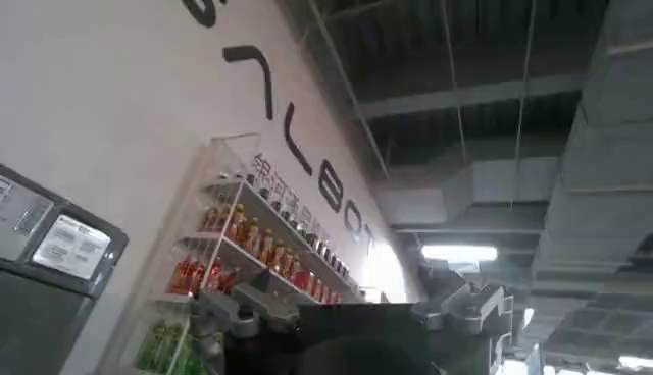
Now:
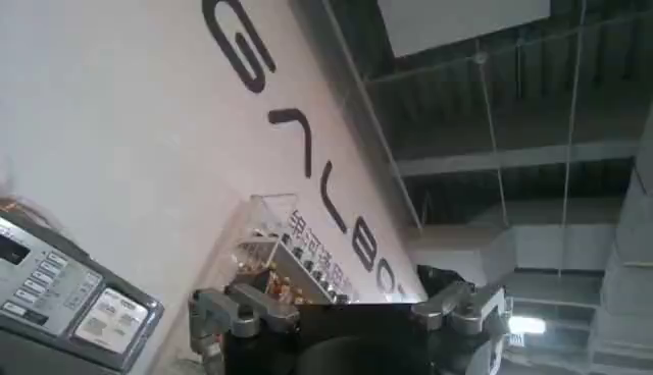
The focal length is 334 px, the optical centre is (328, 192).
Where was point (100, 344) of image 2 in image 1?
[63, 270]
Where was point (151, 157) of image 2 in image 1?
[96, 97]
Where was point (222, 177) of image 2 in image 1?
[179, 119]
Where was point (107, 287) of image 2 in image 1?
[61, 214]
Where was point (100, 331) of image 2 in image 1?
[61, 258]
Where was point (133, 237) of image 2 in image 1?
[87, 184]
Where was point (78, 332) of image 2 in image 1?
[37, 258]
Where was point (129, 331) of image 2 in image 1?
[92, 258]
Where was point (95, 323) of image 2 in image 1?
[54, 250]
